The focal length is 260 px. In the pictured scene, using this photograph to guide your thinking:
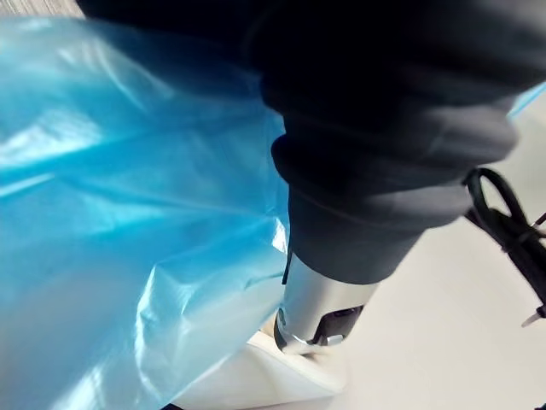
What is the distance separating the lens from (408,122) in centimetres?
13.4

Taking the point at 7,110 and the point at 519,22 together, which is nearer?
the point at 519,22

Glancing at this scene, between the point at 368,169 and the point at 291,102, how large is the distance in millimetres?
53

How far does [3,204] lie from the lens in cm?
17.2

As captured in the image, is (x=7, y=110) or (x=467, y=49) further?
(x=7, y=110)

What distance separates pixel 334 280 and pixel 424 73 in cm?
15.4

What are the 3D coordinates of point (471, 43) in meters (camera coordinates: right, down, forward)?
(0.082, -0.072, 0.108)

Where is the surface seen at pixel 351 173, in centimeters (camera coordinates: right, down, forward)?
(3.9, -2.1, 13.7)

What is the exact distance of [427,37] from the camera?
111 mm

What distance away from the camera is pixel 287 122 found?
145mm

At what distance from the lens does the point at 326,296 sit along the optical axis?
9.14 inches

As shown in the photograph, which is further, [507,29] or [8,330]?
[8,330]

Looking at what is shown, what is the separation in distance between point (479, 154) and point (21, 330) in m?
0.327

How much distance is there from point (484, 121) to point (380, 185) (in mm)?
65

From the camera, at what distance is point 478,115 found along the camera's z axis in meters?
0.135

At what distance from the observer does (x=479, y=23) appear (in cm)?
10.4

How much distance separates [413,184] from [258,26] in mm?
117

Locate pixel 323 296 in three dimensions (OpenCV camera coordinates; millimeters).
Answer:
(40, 76, 232)

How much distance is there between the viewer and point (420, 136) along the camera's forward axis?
0.426 feet

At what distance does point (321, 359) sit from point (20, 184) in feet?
2.685

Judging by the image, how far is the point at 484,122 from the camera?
0.451 ft
